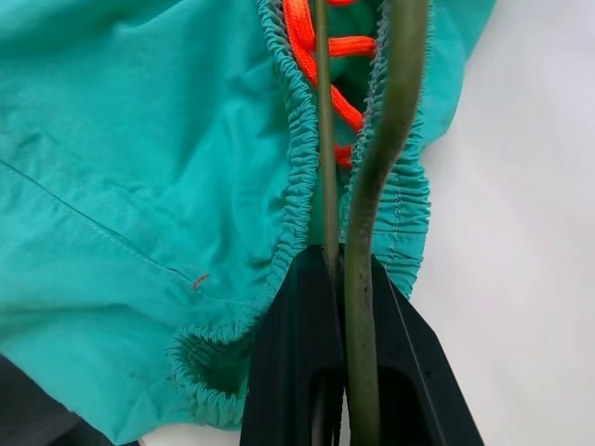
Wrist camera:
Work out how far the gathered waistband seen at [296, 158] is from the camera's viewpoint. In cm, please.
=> 10 cm
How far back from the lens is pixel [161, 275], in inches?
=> 5 in
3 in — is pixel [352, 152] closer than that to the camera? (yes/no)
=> No
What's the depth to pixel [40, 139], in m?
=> 0.13 m
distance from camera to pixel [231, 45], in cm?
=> 13 cm
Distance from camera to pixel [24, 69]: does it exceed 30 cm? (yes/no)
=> No
